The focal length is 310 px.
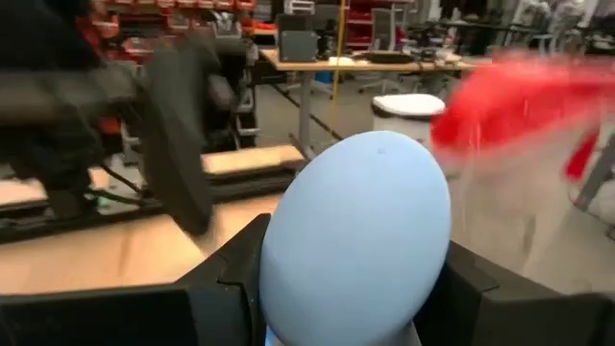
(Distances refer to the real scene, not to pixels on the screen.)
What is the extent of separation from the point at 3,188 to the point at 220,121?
0.536 metres

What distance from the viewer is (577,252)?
5.154 feet

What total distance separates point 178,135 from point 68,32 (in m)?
0.060

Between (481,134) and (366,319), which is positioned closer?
(366,319)

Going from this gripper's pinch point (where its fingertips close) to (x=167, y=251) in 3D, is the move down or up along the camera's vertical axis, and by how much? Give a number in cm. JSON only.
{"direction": "down", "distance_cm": 7.9}

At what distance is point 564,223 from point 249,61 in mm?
2230

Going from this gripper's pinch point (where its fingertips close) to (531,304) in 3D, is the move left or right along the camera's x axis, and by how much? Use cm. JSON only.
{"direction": "right", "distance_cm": 2.4}

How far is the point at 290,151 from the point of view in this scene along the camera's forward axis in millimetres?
656

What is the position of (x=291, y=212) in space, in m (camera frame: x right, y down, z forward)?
(-0.004, 0.009, 0.078)

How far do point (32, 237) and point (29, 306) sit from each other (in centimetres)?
50.4

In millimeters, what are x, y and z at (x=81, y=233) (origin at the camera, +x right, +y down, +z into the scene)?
(-312, 78, 421)

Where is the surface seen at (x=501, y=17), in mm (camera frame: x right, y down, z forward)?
(3071, -2527, 4934)

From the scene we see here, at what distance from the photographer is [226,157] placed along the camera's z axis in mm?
620

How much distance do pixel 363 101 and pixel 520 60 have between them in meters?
3.928

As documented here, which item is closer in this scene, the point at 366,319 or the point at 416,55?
the point at 366,319

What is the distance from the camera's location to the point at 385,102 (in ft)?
6.464

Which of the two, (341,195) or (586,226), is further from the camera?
(586,226)

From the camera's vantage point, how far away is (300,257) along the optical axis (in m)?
0.070

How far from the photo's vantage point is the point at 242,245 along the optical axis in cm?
7.9

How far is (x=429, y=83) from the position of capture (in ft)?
8.787

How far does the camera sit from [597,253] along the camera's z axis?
5.150ft

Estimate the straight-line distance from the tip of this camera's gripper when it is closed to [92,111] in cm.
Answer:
10.3

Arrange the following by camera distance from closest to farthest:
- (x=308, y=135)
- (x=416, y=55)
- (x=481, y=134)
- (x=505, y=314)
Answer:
(x=505, y=314) → (x=481, y=134) → (x=416, y=55) → (x=308, y=135)

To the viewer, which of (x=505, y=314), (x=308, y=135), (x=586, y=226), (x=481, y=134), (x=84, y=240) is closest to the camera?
(x=505, y=314)

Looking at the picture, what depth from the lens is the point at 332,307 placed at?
0.065m

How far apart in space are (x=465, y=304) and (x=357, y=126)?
3.167 metres

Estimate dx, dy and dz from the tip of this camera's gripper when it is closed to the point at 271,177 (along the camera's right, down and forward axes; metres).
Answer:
(-0.076, -0.016, 0.432)
